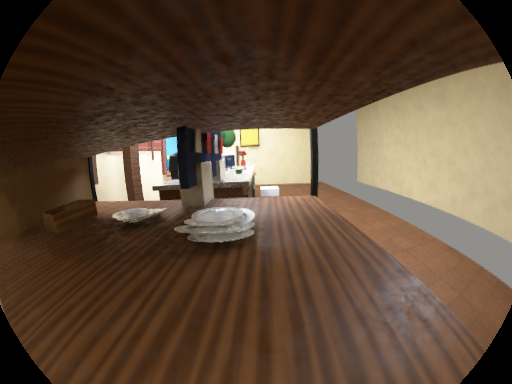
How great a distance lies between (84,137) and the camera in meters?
0.543

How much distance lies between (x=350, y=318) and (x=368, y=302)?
6.9 cm

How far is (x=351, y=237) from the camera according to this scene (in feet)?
1.930

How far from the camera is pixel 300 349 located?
0.197m

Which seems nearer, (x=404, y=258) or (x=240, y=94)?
(x=240, y=94)

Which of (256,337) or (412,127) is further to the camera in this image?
(412,127)

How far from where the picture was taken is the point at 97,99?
0.890 feet

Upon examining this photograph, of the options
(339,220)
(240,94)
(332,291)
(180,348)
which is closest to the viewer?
(180,348)

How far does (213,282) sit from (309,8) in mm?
596

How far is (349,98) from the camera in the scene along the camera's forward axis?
1.556 feet

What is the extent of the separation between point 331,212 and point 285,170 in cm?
622.6

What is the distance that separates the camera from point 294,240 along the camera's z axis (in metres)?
0.619

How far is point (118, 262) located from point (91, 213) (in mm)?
846

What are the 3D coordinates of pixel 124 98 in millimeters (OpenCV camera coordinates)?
(-390, -277, 337)

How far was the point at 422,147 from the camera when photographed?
121.09 inches

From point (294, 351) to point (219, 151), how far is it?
6.002 feet

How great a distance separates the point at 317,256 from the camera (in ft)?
1.630

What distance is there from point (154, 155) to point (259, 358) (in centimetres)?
481.3

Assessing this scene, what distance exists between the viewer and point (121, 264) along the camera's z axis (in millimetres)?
418

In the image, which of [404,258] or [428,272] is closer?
[428,272]

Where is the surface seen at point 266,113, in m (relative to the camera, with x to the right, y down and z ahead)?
(0.051, -0.384, 0.763)

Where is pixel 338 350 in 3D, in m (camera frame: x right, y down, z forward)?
(0.145, 0.279, 0.176)

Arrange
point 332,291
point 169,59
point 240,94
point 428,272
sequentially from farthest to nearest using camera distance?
point 428,272 > point 240,94 > point 332,291 > point 169,59
